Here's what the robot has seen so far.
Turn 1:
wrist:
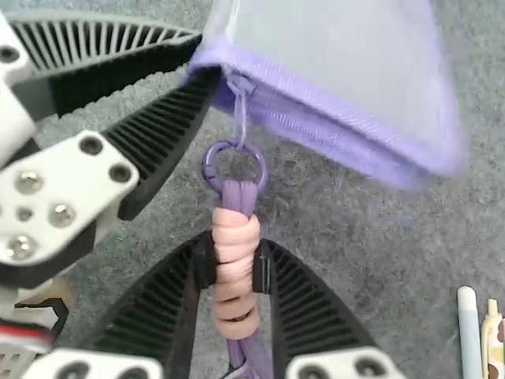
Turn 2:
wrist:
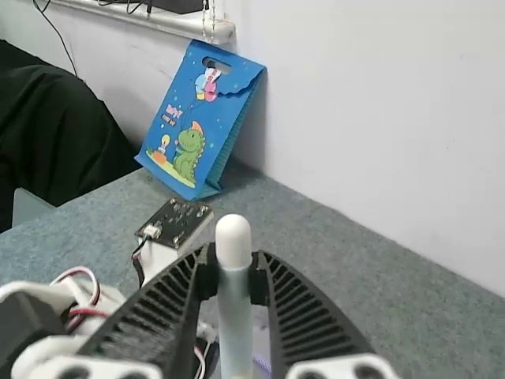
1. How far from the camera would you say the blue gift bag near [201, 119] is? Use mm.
677
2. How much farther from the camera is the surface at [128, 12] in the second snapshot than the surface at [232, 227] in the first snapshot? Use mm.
675
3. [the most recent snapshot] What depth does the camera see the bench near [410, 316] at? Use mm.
457
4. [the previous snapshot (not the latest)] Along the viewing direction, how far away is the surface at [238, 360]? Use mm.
130
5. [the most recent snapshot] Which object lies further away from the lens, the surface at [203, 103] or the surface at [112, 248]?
surface at [203, 103]
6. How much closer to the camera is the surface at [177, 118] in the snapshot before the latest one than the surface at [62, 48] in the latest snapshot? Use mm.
1052
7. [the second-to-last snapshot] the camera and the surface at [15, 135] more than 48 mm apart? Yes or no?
Yes.
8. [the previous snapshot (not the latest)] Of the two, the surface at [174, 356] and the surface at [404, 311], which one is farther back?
surface at [404, 311]
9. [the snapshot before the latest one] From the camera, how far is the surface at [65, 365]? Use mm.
70
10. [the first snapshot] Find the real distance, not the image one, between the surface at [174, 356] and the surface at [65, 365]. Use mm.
22
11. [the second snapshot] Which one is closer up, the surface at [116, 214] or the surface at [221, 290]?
surface at [221, 290]
